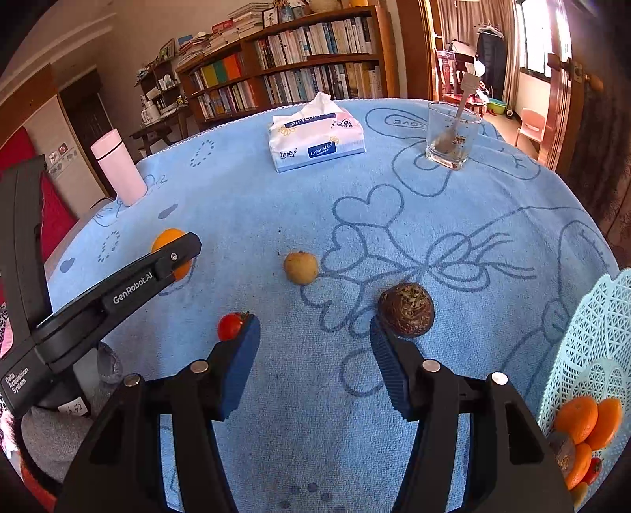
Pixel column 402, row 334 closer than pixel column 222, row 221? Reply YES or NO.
YES
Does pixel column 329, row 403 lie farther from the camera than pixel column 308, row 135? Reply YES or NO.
NO
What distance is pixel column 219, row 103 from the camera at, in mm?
~1486 mm
